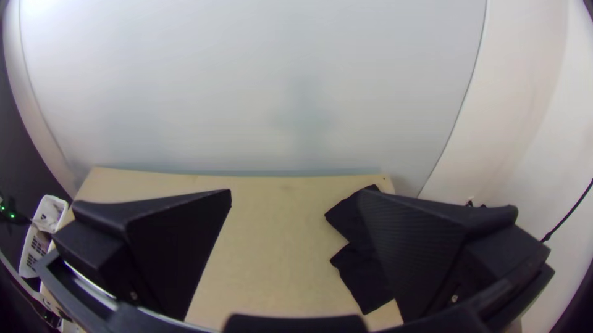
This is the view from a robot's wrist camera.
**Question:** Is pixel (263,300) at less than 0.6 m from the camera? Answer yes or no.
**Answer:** yes

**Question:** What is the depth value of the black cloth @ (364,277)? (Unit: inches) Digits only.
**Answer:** 14.5

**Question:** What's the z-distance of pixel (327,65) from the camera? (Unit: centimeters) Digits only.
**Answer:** 47.8

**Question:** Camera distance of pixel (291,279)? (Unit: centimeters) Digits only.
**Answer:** 38.5

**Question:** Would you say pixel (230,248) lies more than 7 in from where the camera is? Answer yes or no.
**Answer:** yes

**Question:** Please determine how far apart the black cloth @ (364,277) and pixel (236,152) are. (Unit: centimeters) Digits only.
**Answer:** 49.5

